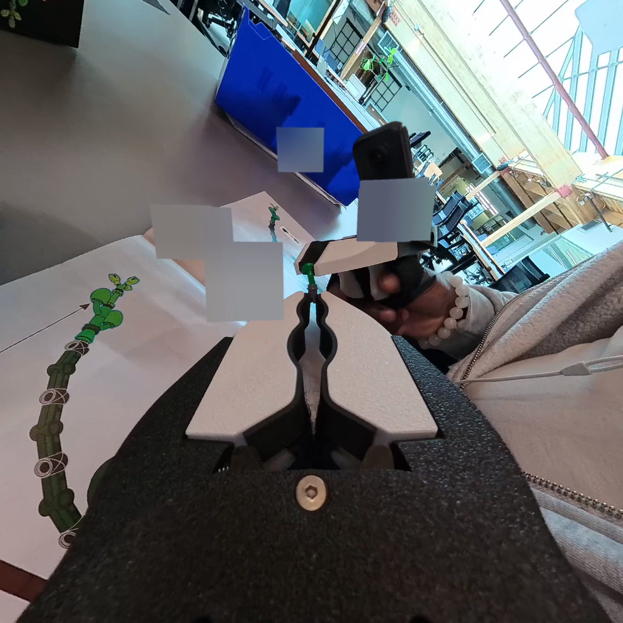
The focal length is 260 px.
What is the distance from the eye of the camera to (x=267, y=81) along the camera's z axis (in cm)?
34.0

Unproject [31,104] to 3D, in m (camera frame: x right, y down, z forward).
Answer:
(-0.181, -0.134, 0.169)

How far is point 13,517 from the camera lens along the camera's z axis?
78 millimetres

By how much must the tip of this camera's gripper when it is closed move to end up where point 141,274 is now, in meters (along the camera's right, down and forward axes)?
(-0.098, -0.012, 0.006)

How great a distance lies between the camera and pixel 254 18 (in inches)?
100.66

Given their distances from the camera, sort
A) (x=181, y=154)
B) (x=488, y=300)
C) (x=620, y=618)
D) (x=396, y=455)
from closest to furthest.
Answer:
1. (x=396, y=455)
2. (x=620, y=618)
3. (x=181, y=154)
4. (x=488, y=300)

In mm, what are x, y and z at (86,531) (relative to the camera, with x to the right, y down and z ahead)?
(-42, 41, 49)

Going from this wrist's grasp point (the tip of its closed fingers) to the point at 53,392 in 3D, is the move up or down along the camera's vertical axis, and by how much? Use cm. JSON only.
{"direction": "down", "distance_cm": 3.9}

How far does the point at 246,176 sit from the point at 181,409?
31.6 centimetres

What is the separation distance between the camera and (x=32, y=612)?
4.0cm

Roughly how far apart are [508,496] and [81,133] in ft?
0.947

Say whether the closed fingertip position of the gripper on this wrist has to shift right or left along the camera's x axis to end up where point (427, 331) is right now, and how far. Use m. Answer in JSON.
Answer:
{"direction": "right", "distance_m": 0.107}

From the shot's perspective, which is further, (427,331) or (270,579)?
(427,331)

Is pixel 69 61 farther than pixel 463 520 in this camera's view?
Yes

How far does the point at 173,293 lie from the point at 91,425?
0.079m

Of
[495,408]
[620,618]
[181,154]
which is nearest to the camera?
[620,618]

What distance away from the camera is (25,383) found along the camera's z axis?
3.77 inches

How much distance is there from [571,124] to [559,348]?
712.7 centimetres

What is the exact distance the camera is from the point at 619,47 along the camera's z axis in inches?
100.17

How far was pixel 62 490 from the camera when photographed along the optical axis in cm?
8.7

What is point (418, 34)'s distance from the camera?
4642mm

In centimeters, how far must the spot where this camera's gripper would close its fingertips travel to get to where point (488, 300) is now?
23.0

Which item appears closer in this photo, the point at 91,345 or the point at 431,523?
the point at 431,523

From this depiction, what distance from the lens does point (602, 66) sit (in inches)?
151.65

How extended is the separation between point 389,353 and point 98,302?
0.449ft

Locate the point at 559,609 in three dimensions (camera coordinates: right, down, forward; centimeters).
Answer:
(3.5, 4.2, 3.7)

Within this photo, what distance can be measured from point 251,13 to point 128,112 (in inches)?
140.07
